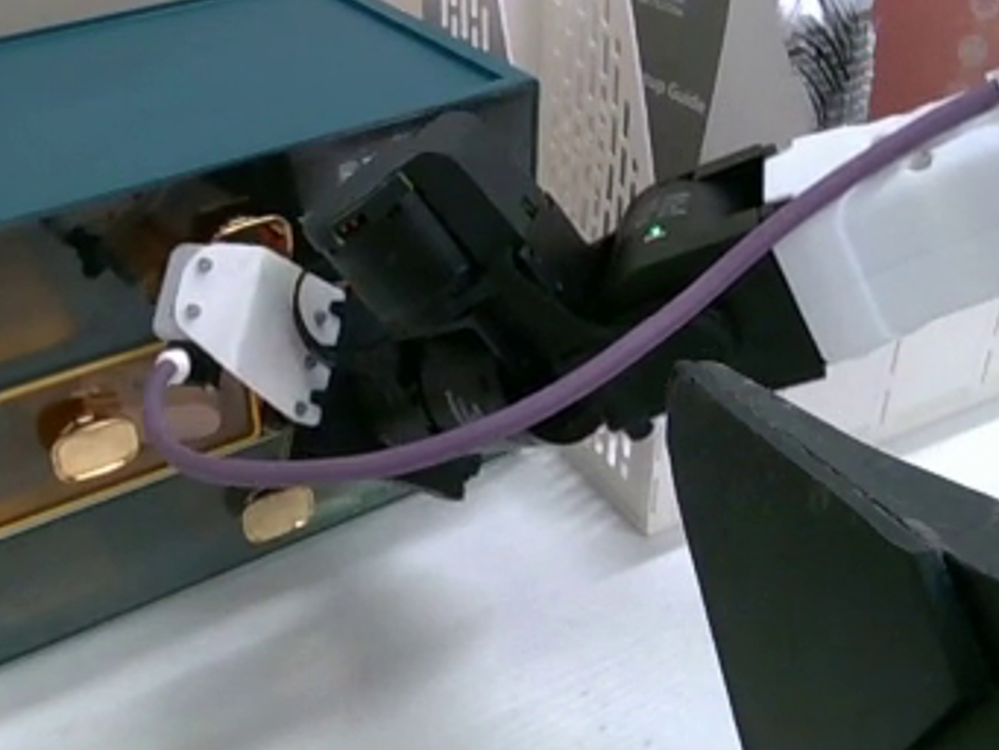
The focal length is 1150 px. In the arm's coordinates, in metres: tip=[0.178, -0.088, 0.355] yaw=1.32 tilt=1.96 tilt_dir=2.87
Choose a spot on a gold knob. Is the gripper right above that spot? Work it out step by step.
Gold knob: pixel (279, 511)
Going straight down, the gripper lands: below the picture
Error right in the picture: about -0.052 m
Error up in the picture: about 0.320 m
Picture right, in the arm's axes = (cos(yaw), sin(yaw)) = (cos(1.32), sin(1.32)) = (0.248, 0.969)
Picture up, in the arm's axes = (-sin(yaw), cos(yaw)) = (-0.969, 0.248)
Move = error right * picture right + error up * picture up = -0.052 * (0.248, 0.969) + 0.320 * (-0.969, 0.248) = (-0.323, 0.029) m
Goal = tip + move = (0.178, -0.088) + (-0.323, 0.029) = (-0.145, -0.059) m
Length of the move = sqrt((-0.323)^2 + 0.029^2) = 0.324 m
Lined up (within 0.02 m)? 0.324 >= 0.02, so no
